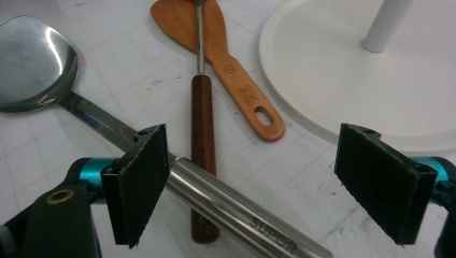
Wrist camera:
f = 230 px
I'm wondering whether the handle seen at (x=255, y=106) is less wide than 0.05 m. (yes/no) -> Yes.
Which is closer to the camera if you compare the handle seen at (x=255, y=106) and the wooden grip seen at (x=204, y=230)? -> The wooden grip.
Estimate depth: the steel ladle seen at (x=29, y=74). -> About 8.8 in.
